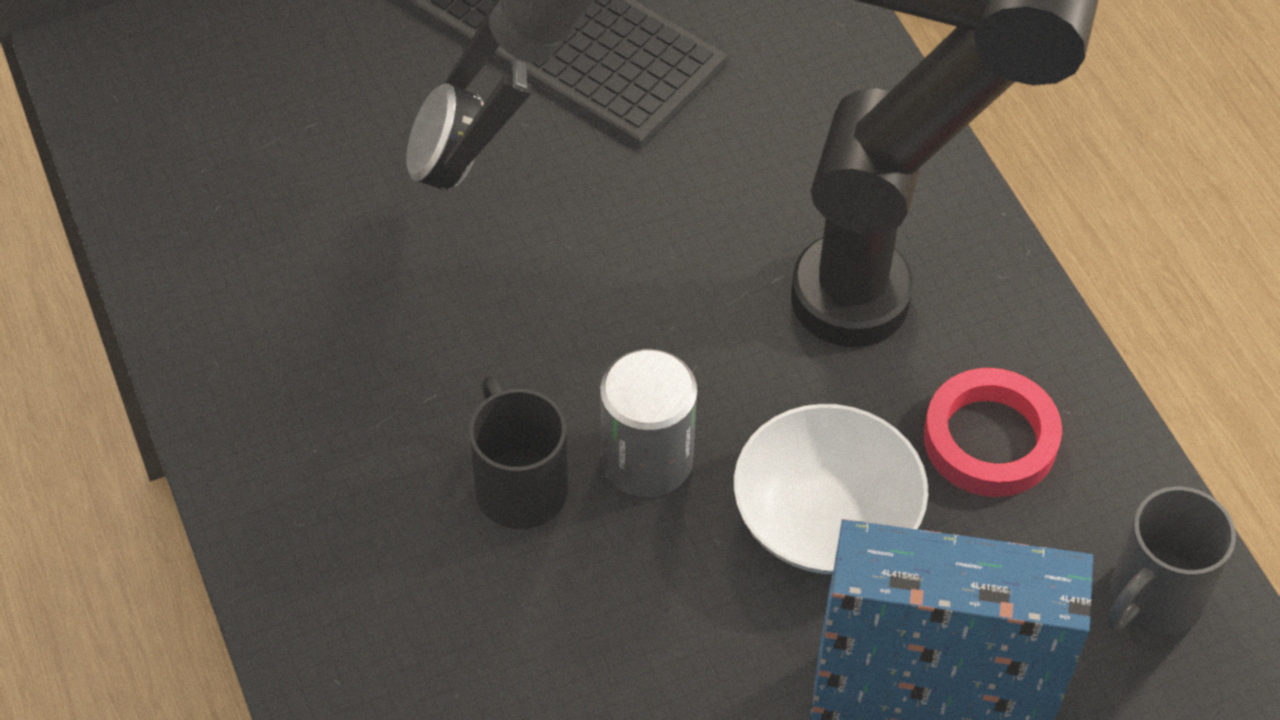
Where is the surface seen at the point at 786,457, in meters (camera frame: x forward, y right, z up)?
(1.770, 0.118, -0.078)

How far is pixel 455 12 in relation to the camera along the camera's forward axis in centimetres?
203.2

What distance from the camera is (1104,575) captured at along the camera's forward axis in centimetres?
172.7

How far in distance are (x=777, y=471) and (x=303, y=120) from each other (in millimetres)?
556

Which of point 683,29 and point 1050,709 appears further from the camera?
point 683,29

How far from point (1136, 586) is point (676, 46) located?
26.84 inches

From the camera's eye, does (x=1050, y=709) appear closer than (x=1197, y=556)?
Yes

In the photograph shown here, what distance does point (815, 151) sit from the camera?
1.97 metres

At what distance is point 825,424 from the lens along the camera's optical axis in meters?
1.77

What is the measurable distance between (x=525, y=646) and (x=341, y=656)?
140 mm

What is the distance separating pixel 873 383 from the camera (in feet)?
5.99

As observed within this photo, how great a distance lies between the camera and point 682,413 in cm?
167.9

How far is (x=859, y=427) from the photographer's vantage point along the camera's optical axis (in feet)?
5.80

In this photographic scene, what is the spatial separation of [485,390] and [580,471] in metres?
0.10

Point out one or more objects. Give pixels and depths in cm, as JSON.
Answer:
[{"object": "can", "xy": [647, 423], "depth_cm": 167.3}]

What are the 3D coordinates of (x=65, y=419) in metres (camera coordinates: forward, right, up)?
(2.743, -0.716, -0.074)

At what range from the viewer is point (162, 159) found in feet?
6.41

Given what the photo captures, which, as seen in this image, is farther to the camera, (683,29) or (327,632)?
(683,29)
